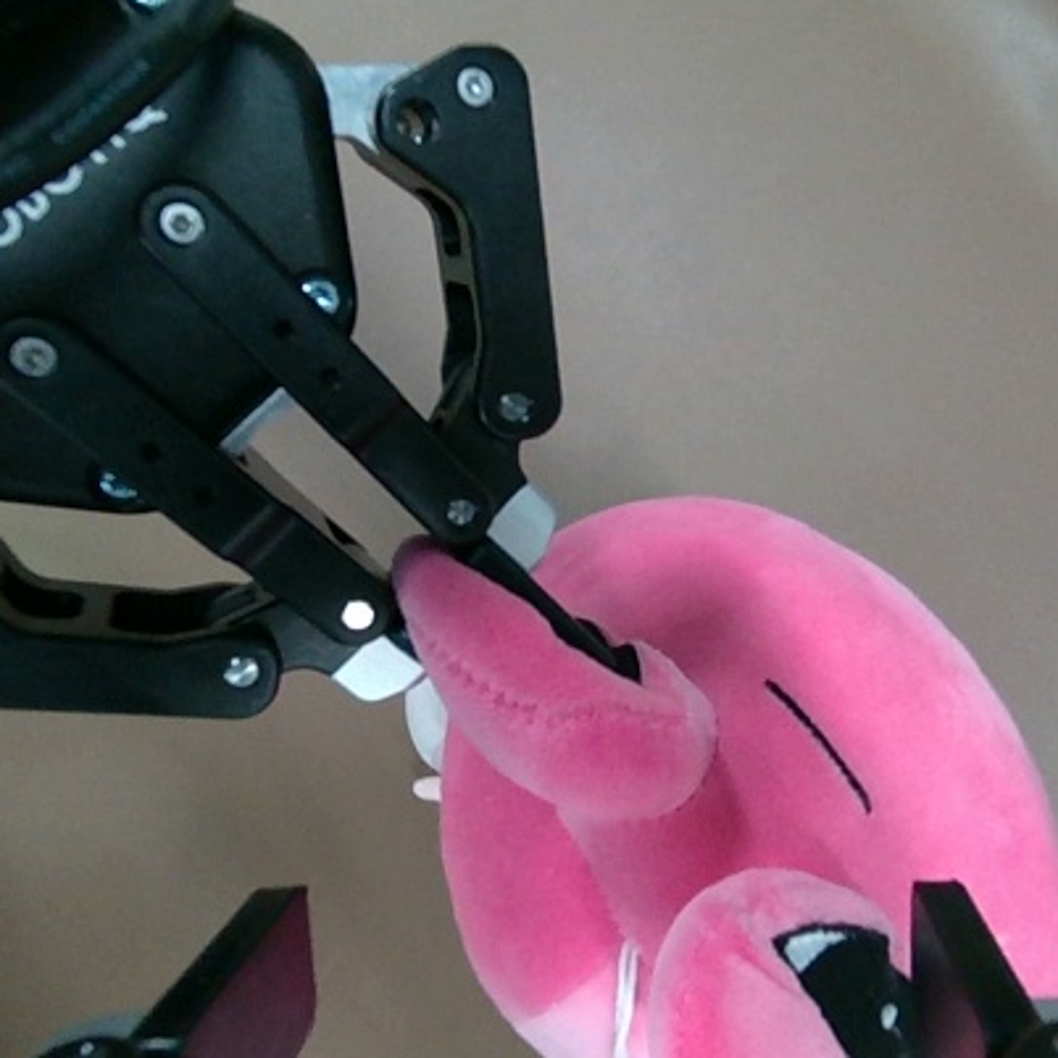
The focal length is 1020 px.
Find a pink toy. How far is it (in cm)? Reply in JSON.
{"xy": [688, 851], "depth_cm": 20.4}
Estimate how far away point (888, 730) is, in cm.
20.8
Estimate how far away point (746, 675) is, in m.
0.217
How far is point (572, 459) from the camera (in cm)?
66.6
